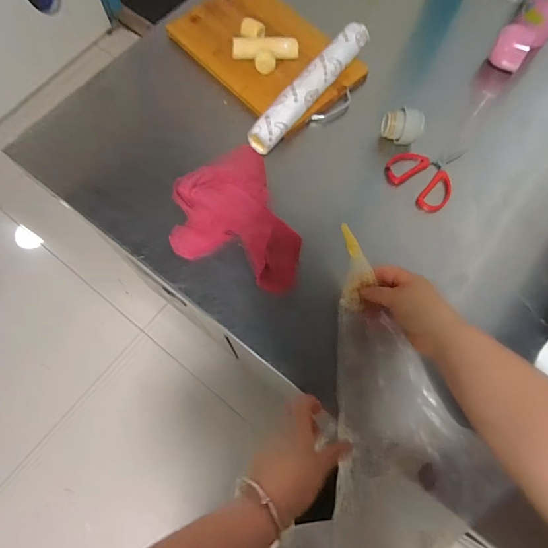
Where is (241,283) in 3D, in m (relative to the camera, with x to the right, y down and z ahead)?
(-0.044, 0.013, 0.533)

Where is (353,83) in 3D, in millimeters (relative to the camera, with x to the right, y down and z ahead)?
(130, -312, 642)

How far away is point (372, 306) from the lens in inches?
19.32

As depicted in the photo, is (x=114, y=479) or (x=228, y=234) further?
(x=114, y=479)

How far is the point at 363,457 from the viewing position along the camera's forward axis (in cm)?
45.8

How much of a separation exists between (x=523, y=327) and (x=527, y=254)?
0.116 meters

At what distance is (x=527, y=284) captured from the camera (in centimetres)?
55.1

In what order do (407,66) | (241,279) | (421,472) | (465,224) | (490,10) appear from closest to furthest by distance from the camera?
(421,472)
(241,279)
(465,224)
(490,10)
(407,66)

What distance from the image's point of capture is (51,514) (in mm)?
1223

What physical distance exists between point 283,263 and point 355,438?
0.792 feet

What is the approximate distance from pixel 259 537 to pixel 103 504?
1.180 m

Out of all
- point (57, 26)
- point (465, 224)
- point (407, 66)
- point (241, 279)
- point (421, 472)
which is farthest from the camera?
point (57, 26)

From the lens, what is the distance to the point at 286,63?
25.74 inches

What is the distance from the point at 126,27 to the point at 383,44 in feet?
4.748

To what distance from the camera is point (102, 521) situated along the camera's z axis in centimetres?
123.8

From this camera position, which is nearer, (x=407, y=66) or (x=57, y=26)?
(x=407, y=66)

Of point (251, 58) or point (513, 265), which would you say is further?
point (251, 58)

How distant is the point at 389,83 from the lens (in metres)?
0.927

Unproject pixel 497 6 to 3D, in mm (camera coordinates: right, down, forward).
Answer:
(417, -499, 731)

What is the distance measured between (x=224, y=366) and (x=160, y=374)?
0.223m

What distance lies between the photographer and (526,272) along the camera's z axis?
1.835ft

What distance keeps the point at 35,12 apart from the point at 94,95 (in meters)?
0.909

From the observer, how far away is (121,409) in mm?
1329
